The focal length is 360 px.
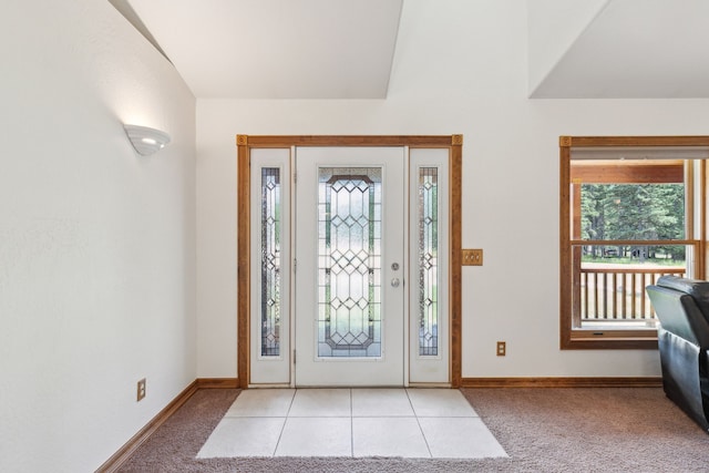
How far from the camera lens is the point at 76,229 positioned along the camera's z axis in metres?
1.62

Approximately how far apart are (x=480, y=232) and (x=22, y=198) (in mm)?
2682

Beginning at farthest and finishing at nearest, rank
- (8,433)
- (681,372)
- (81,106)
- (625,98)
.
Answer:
1. (625,98)
2. (681,372)
3. (81,106)
4. (8,433)

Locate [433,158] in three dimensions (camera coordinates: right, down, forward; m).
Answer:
(0.62, -0.61, 2.87)

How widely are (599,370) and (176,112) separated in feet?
12.2

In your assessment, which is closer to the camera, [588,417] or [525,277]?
[588,417]

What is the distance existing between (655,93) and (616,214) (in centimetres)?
95

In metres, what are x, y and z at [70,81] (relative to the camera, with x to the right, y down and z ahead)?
(-1.23, -0.67, 1.57)

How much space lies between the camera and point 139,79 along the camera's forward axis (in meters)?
2.09

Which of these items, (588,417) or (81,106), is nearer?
(81,106)

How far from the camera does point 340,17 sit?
7.04 feet

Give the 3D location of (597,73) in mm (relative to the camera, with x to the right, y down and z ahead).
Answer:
(1721, -1152, 2578)

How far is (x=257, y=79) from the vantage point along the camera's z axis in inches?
104

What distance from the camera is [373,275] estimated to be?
2867 mm

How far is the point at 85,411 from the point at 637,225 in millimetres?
3871

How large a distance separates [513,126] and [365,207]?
1.33m

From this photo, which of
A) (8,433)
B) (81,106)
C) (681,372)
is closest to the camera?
(8,433)

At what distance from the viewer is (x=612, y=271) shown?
299 cm

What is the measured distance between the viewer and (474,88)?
2859 millimetres

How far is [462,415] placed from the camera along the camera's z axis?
2.41m

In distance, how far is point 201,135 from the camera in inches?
112

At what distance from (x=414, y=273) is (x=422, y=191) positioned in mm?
650

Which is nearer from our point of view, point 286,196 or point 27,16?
point 27,16
